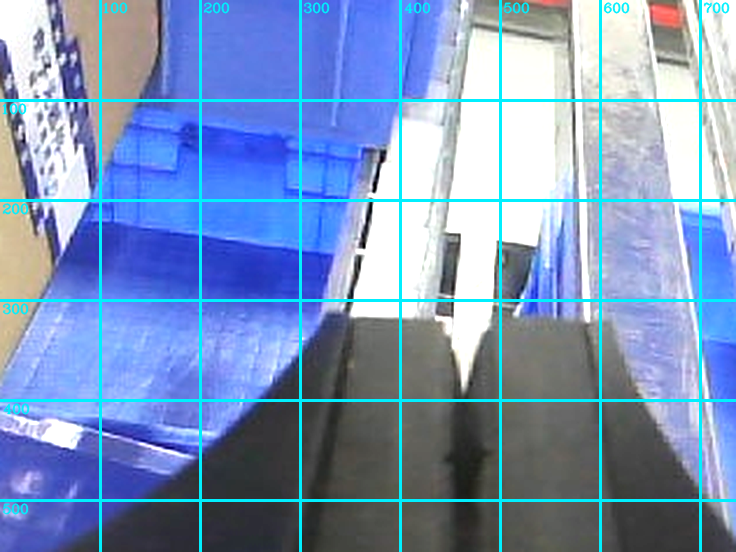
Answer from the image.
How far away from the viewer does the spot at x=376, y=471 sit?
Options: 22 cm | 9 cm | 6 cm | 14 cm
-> 9 cm
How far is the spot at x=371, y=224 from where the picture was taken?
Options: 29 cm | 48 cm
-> 48 cm
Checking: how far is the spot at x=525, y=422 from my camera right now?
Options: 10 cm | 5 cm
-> 10 cm
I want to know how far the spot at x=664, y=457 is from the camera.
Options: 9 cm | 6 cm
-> 9 cm
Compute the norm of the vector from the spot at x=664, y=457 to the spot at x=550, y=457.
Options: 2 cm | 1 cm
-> 1 cm
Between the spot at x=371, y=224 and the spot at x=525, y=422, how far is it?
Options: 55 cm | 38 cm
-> 38 cm
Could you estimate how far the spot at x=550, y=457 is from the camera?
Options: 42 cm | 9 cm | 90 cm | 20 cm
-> 9 cm
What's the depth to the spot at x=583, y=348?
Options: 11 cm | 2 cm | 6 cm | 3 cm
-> 11 cm
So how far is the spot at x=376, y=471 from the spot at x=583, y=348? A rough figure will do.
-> 3 cm.
